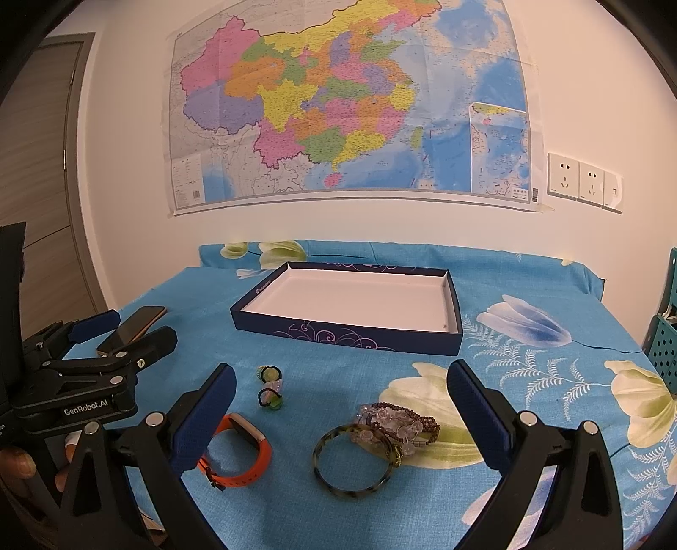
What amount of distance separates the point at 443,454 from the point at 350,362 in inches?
5.62

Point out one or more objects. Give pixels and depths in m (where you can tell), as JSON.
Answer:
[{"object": "phone", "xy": [131, 330], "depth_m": 0.327}, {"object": "mottled green bangle", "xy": [353, 492]}, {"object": "shallow dark blue box", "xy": [347, 334], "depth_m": 0.295}, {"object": "orange watch", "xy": [265, 455], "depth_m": 0.161}]

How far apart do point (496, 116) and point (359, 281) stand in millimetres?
432

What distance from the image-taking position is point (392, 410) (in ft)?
0.664

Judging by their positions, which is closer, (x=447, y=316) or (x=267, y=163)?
(x=447, y=316)

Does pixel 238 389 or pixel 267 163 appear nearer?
pixel 238 389

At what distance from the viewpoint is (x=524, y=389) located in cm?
20.3

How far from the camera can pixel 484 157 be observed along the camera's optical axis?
15.48 inches

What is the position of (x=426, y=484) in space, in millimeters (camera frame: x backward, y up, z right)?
(-143, -139, 63)

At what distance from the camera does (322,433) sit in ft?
0.644

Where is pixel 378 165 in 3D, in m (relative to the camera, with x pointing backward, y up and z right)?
(-0.460, 0.248, 0.075)

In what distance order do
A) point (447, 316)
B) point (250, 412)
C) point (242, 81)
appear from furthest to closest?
point (242, 81) → point (447, 316) → point (250, 412)

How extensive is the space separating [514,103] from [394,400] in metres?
0.562

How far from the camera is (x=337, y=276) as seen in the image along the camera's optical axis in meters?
0.465

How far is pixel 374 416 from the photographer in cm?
19.8

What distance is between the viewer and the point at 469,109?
0.357 m

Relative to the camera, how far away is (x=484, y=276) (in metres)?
0.456

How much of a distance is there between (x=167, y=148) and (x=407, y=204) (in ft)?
2.272
